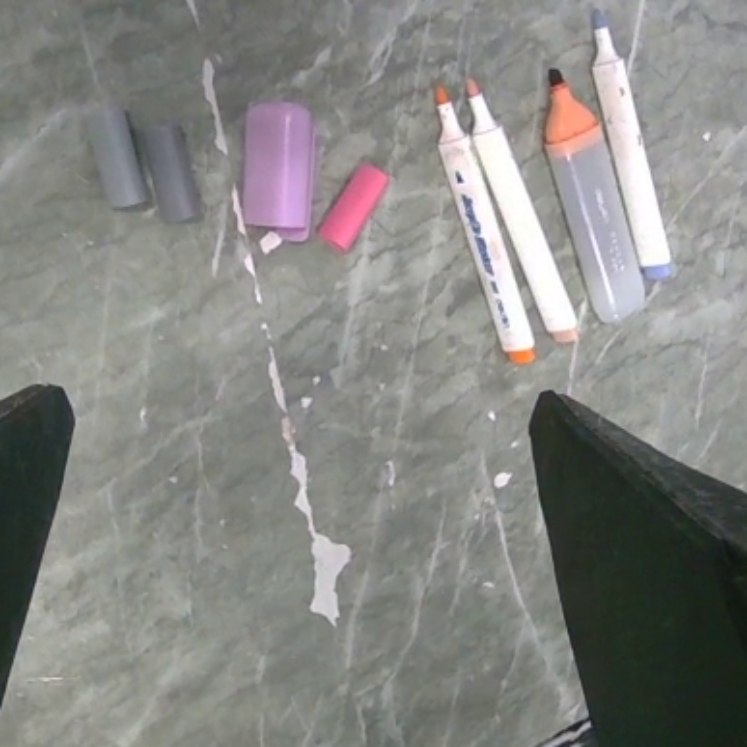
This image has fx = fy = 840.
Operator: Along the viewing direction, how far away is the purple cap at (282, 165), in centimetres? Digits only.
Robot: 26.6
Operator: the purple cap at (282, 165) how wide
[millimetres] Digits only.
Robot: 23
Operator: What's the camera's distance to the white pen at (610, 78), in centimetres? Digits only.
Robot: 32.4
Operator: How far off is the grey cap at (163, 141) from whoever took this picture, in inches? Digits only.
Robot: 10.4
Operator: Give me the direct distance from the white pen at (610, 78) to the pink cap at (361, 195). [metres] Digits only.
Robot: 0.116
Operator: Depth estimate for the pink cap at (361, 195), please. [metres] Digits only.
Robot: 0.291
